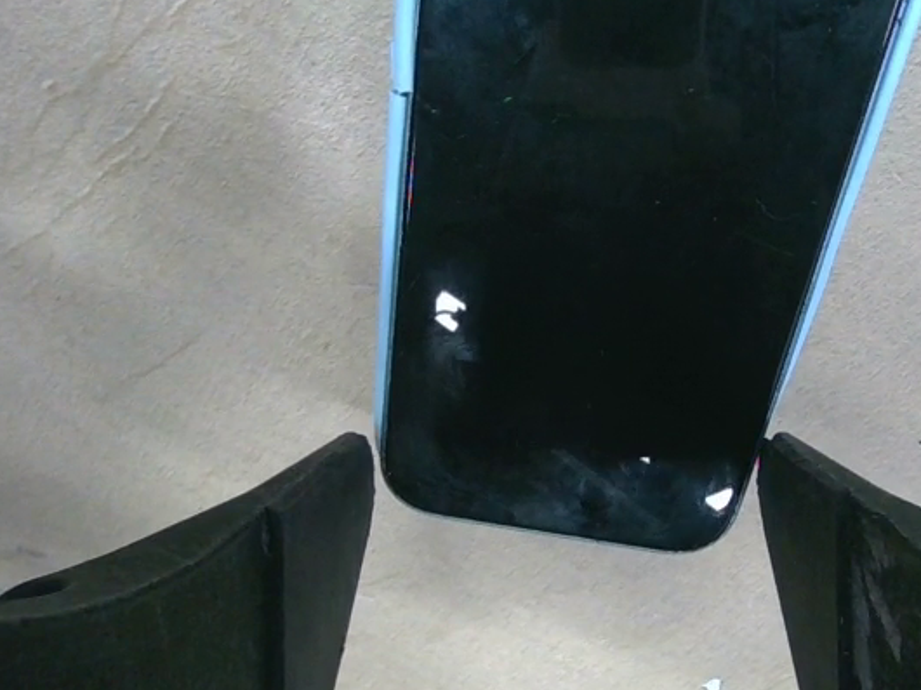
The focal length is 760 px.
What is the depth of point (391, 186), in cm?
12.3
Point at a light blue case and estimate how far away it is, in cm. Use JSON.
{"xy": [869, 141], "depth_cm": 12.2}
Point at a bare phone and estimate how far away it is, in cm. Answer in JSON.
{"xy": [643, 86], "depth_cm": 11.3}
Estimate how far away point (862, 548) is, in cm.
9.8
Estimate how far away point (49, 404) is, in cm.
16.2
